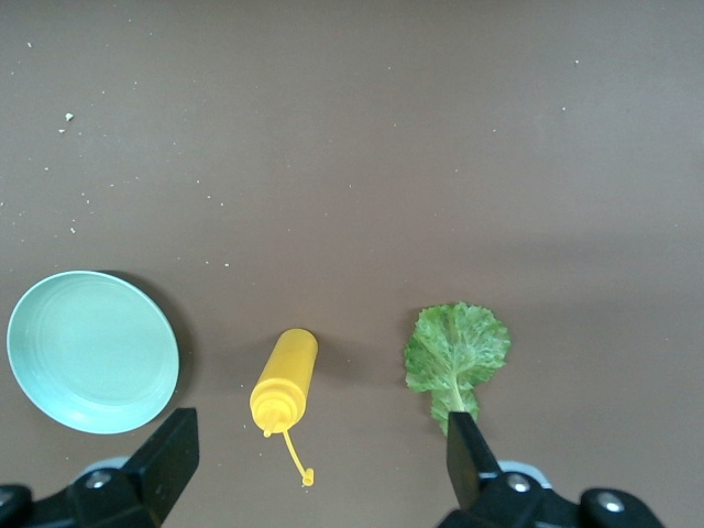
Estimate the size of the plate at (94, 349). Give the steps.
Physical span ~ 19.8 cm
Edge pixels: (8, 352), (177, 352)
Apparent span = 177 - 8 = 169 px
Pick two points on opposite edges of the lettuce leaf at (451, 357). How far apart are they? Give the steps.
Physical span ~ 12.0 cm
Edge pixels: (431, 399), (478, 306)
Apparent span = sqrt((478 - 431)**2 + (399 - 306)**2) = 104 px
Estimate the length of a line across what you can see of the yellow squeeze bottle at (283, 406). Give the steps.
Physical span ~ 4.6 cm
Edge pixels: (250, 405), (304, 407)
Apparent span = sqrt((304 - 250)**2 + (407 - 405)**2) = 54 px
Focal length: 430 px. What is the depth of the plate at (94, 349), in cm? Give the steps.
Depth = focal length * physical span / apparent span = 430 * 19.8 / 169 = 50.4 cm
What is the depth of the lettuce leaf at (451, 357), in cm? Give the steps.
Depth = focal length * physical span / apparent span = 430 * 12.0 / 104 = 49.6 cm
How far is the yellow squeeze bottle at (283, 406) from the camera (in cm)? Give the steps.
Depth = focal length * physical span / apparent span = 430 * 4.6 / 54 = 36.6 cm
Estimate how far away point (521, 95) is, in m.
0.43
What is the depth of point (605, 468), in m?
0.51
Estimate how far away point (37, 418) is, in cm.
53.0
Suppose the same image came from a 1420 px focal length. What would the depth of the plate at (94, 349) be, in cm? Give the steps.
Depth = focal length * physical span / apparent span = 1420 * 19.8 / 169 = 166.4 cm
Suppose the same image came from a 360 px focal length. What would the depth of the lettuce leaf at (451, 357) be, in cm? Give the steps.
Depth = focal length * physical span / apparent span = 360 * 12.0 / 104 = 41.5 cm
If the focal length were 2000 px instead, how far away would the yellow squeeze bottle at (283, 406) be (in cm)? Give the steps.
Depth = focal length * physical span / apparent span = 2000 * 4.6 / 54 = 170.4 cm
